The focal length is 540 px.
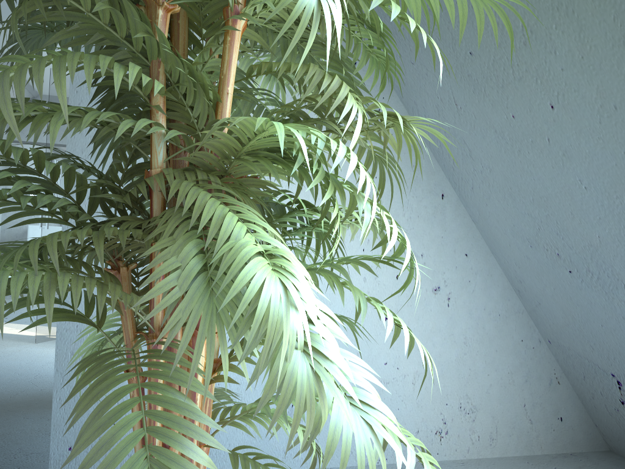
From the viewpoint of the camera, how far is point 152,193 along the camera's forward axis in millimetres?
811

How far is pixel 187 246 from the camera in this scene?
639mm

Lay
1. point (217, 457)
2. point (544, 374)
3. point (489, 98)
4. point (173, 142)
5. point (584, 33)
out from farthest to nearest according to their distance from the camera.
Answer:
point (544, 374) > point (217, 457) > point (489, 98) > point (584, 33) > point (173, 142)

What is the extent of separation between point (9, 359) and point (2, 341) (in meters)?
0.06

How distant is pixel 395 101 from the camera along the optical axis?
2.10 m

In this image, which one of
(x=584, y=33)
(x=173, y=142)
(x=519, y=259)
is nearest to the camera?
(x=173, y=142)

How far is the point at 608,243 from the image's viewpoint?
158 cm

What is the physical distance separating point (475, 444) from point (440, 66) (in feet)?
6.03

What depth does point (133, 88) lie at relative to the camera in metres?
0.82

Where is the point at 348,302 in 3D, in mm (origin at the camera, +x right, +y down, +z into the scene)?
(138, 258, 2051)

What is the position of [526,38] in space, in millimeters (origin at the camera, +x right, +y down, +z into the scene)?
(547, -501, 1385)

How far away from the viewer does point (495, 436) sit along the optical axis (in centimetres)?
221

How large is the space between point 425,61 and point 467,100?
0.66 feet

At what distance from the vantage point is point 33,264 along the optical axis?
2.09 ft

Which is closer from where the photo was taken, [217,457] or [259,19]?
[259,19]

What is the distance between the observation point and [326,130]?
93 centimetres

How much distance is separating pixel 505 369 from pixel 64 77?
2.05 meters

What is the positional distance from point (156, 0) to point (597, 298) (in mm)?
1622

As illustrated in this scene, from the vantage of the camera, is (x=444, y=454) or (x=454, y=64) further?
(x=444, y=454)

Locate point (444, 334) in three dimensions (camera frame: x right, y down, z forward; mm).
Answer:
(525, 397, 2152)

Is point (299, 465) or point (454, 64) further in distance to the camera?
point (299, 465)

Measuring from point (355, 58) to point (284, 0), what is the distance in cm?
52

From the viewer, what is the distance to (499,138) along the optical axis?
5.65ft
